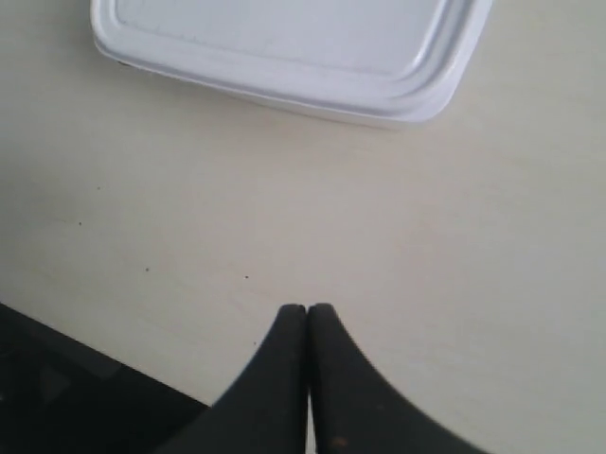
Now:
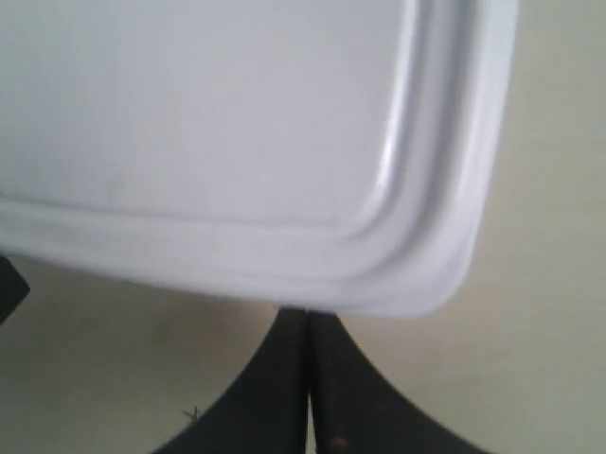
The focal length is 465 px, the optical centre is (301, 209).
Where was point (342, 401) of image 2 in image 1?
on the gripper
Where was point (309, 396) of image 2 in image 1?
on the gripper
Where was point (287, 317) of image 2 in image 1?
on the gripper
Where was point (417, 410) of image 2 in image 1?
on the gripper
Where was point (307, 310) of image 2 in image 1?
on the gripper
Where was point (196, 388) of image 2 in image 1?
out of view
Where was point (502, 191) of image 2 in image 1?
out of view
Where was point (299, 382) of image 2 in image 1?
on the gripper
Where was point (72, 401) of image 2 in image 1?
out of view
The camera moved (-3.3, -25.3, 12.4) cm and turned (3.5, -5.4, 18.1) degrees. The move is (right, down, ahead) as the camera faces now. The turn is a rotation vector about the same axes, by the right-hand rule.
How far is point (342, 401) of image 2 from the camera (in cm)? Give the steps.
Match in image 1: it moves with the camera, so can't triangulate
Depth ≈ 7.4 cm
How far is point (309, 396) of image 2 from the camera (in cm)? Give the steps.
Match in image 1: it moves with the camera, so can't triangulate
Depth ≈ 10.4 cm
